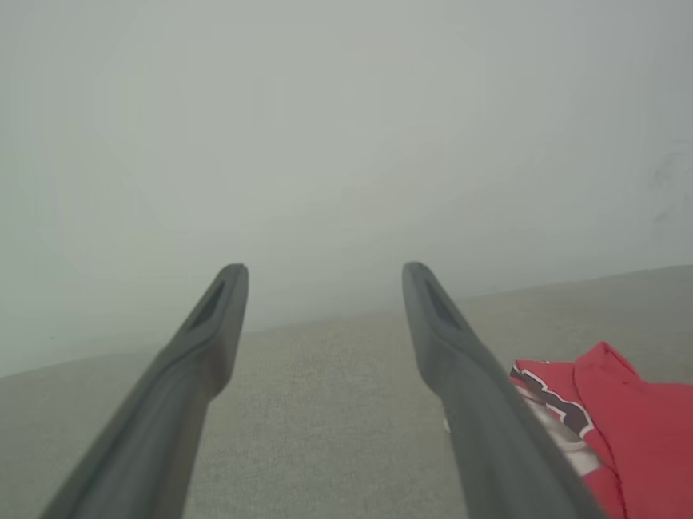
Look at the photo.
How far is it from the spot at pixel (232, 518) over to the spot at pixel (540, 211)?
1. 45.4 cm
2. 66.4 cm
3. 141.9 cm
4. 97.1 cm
2.
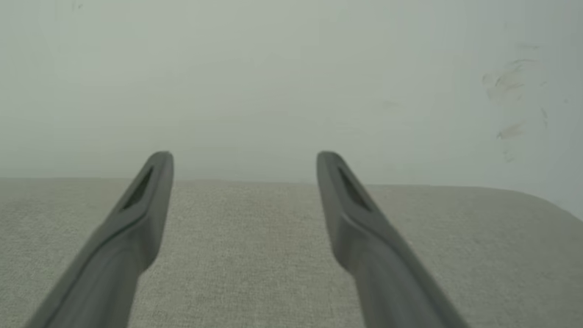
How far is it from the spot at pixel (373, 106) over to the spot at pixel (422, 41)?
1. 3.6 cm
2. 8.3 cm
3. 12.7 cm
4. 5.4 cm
3.
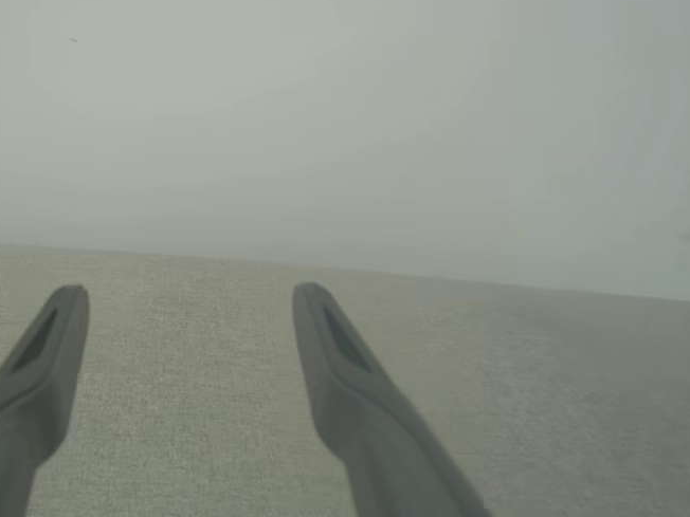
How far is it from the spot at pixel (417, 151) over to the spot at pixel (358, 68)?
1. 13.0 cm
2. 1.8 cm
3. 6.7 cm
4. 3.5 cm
1.
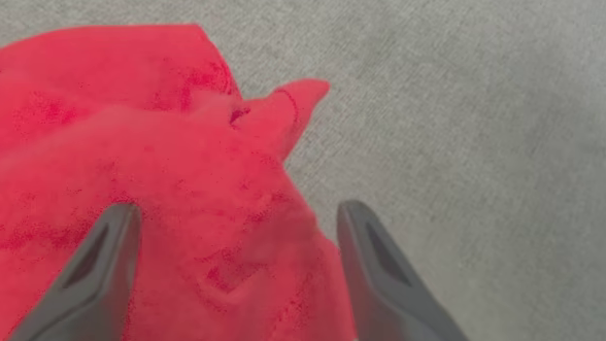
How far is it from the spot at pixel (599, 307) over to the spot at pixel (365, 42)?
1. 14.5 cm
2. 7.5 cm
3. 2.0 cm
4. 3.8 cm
1.
